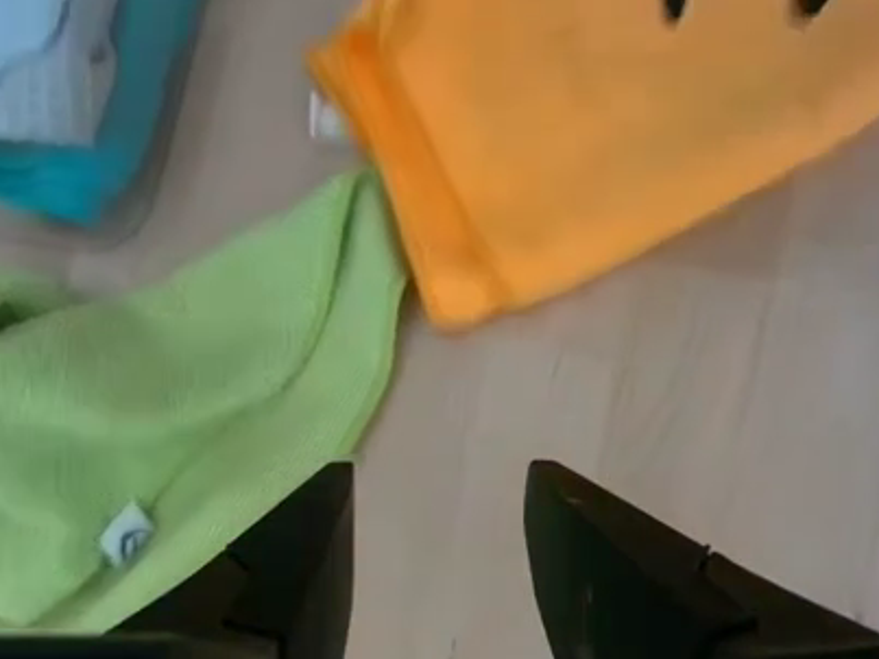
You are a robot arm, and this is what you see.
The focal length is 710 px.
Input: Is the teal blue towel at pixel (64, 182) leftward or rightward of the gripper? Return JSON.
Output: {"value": "left"}
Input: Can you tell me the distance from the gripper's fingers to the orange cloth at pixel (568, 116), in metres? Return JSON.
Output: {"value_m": 0.195}
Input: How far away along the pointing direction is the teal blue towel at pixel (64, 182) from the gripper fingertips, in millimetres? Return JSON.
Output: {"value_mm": 199}
